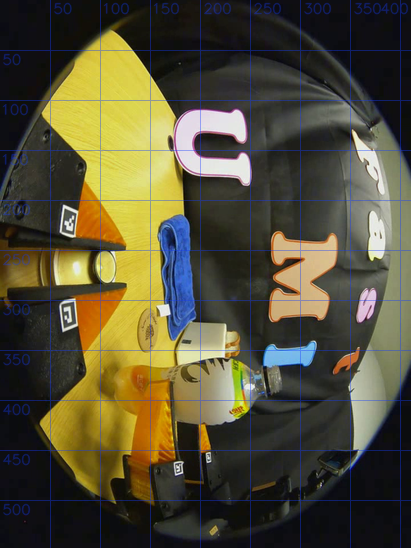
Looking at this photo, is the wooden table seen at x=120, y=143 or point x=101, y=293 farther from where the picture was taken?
the wooden table seen at x=120, y=143
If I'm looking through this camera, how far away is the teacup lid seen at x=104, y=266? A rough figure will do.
about 121 millimetres
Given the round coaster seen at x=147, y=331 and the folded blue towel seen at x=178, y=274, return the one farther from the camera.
the folded blue towel
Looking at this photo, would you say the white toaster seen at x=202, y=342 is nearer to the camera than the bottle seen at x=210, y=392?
no
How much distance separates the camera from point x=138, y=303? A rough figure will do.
about 308 millimetres
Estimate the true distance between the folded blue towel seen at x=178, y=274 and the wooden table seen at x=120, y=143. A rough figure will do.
about 364 millimetres
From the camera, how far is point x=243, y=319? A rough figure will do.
about 689 millimetres
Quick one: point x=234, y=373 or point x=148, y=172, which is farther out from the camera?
point x=148, y=172
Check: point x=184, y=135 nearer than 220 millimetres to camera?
no
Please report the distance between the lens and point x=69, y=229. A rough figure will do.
about 62 millimetres
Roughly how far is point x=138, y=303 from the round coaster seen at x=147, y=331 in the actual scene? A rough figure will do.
about 62 millimetres
